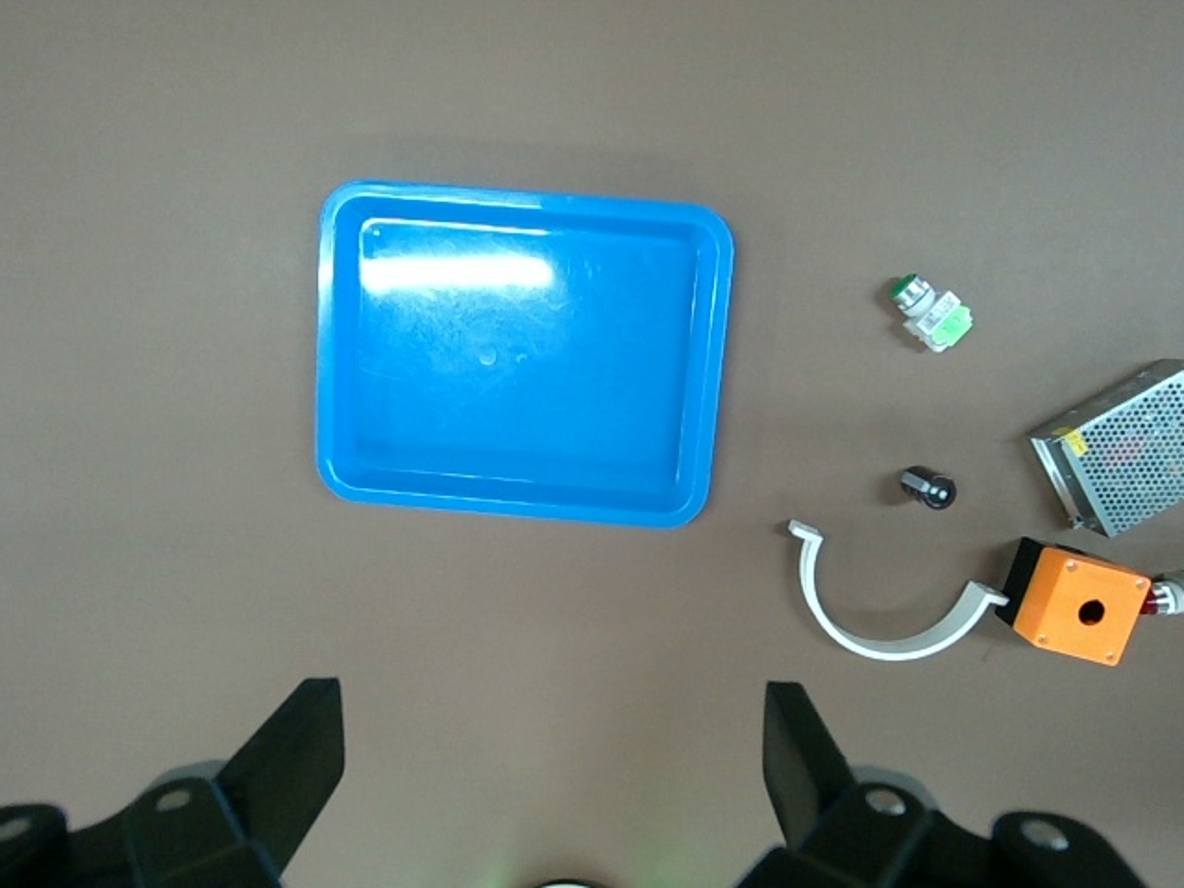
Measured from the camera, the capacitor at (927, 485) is 58.2 centimeters away.
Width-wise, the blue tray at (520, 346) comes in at 33.1 centimeters.
